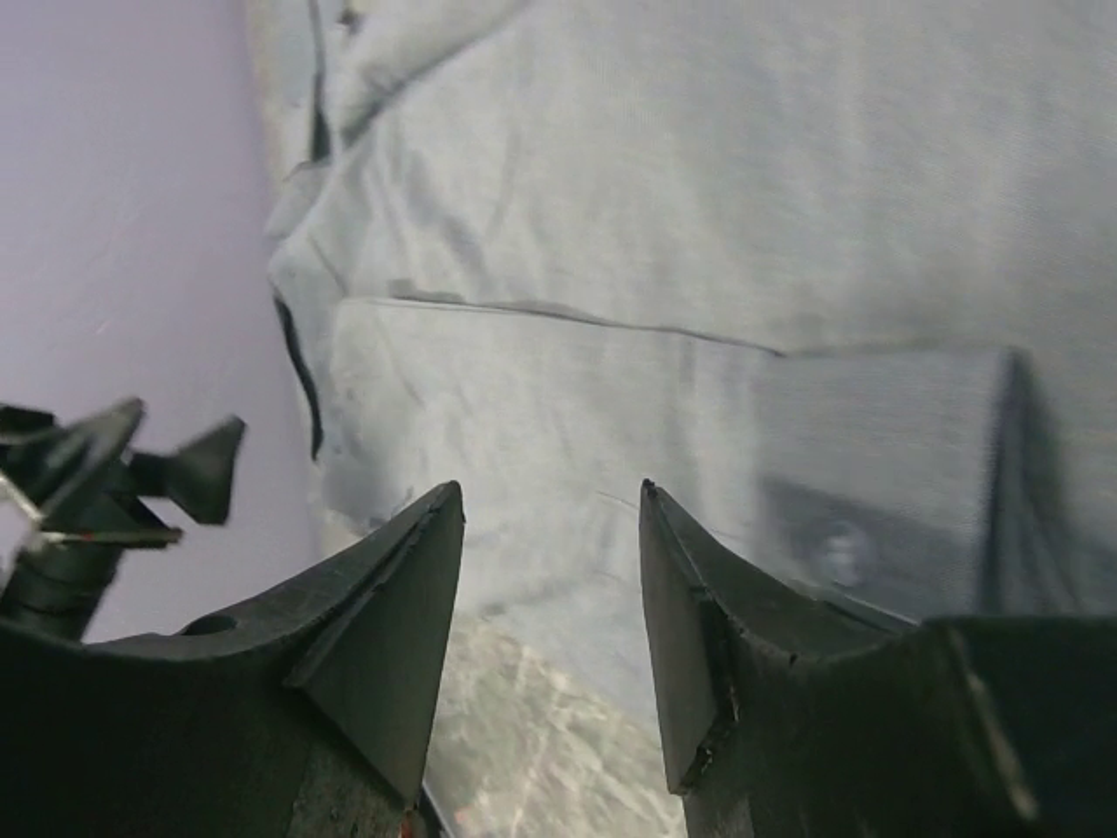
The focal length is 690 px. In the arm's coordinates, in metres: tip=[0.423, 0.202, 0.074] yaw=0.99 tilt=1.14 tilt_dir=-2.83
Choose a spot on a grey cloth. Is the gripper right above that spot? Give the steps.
Grey cloth: pixel (704, 182)
Where the gripper would land: (752, 454)
Error right in the picture ≈ -0.021 m
Error up in the picture ≈ 0.069 m
Picture right, in the arm's axes = (cos(yaw), sin(yaw)) = (cos(0.99), sin(0.99)) = (0.549, 0.836)
Picture up, in the arm's axes = (-sin(yaw), cos(yaw)) = (-0.836, 0.549)
Move = error right × picture right + error up × picture up = -0.021 × (0.549, 0.836) + 0.069 × (-0.836, 0.549) = (-0.069, 0.020) m
Target = tip + move = (0.423, 0.202) + (-0.069, 0.020) = (0.354, 0.222) m
Length of the move = √((-0.069)² + 0.020²) = 0.072 m
Lined up (within 0.02 m)? 0.072 ≥ 0.02, so no
